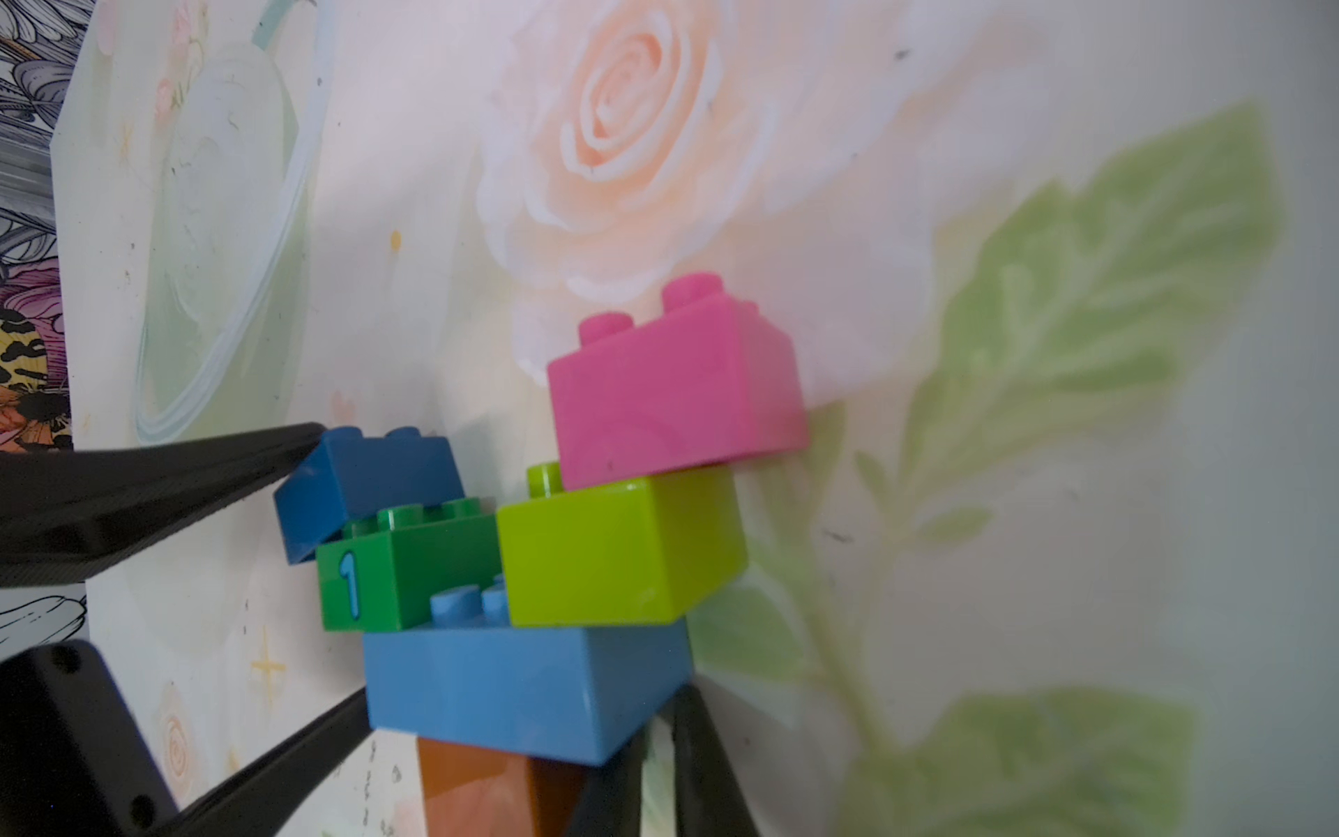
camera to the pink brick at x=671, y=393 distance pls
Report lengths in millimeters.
Approximately 66 mm.
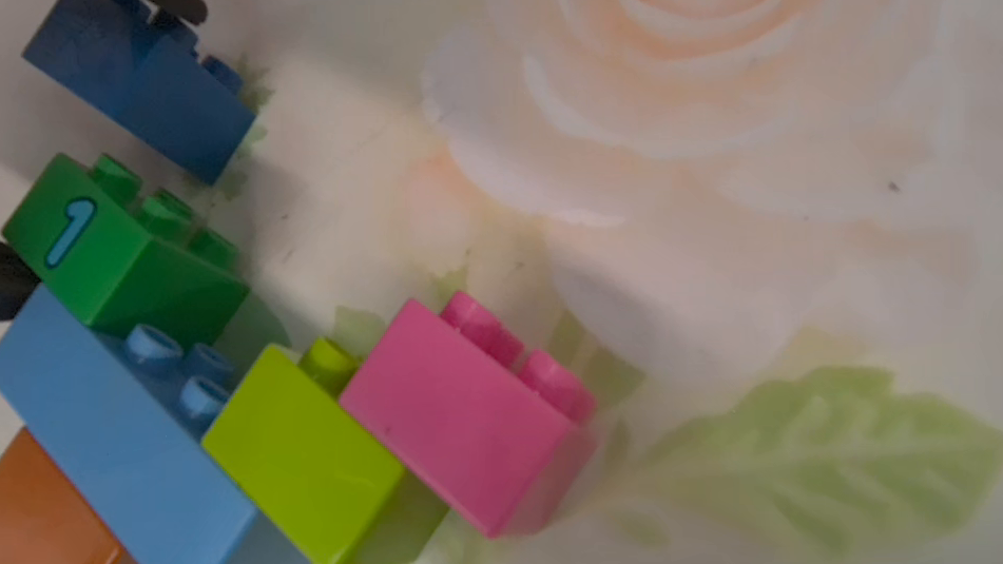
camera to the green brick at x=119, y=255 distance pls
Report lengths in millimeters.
Approximately 130 mm.
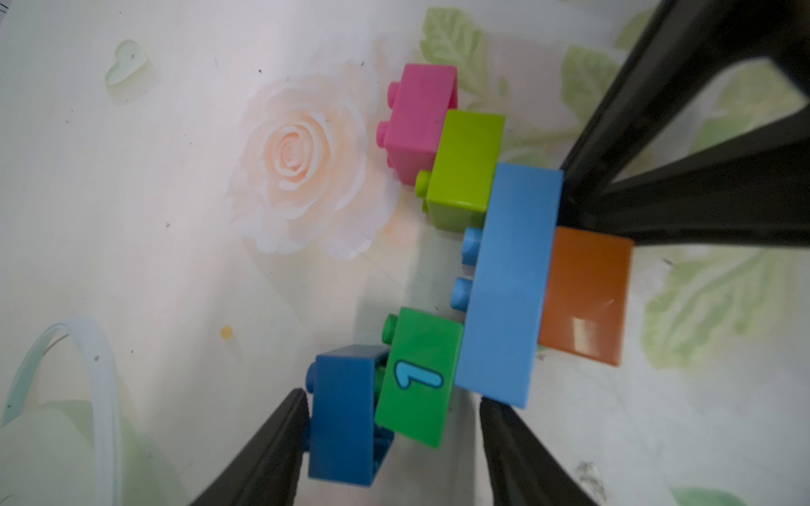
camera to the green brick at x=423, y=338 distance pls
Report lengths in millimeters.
Approximately 84 mm.
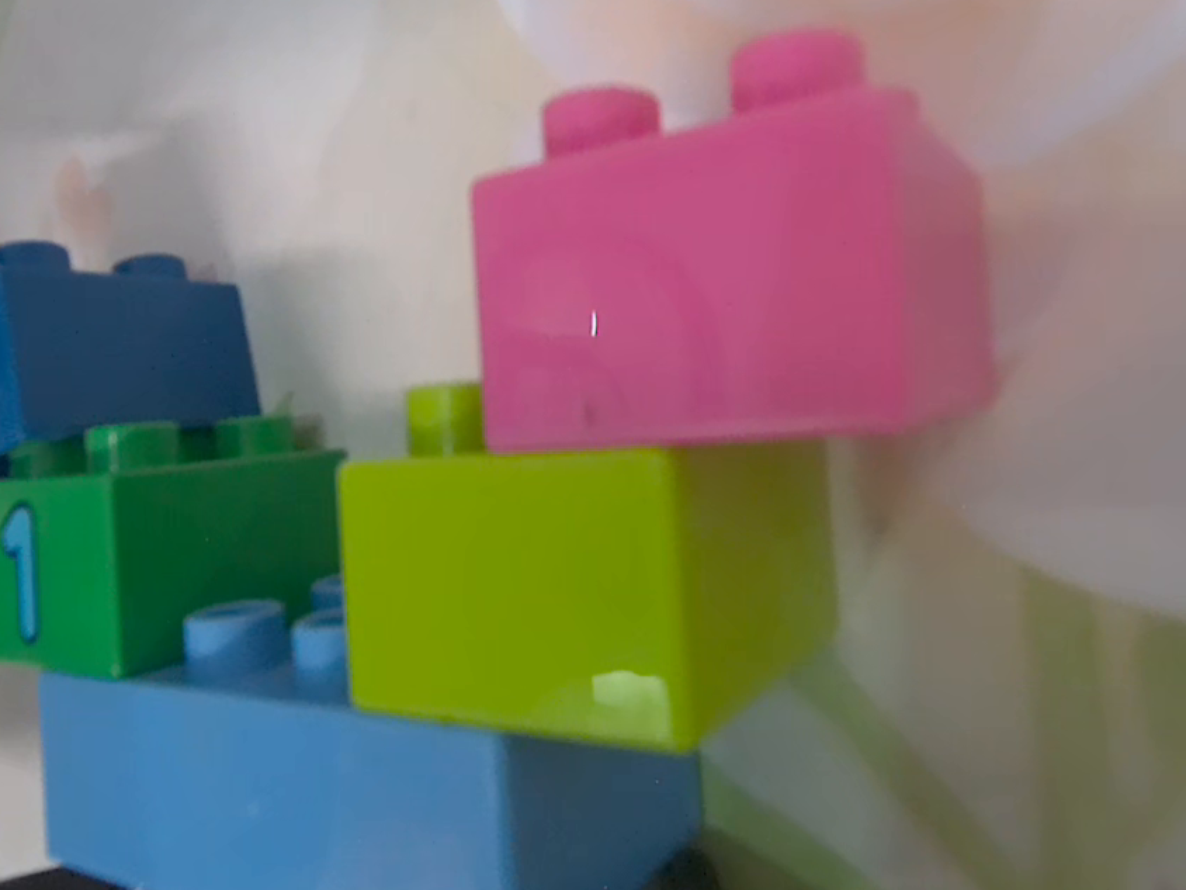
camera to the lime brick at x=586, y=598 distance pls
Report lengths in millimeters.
Approximately 69 mm.
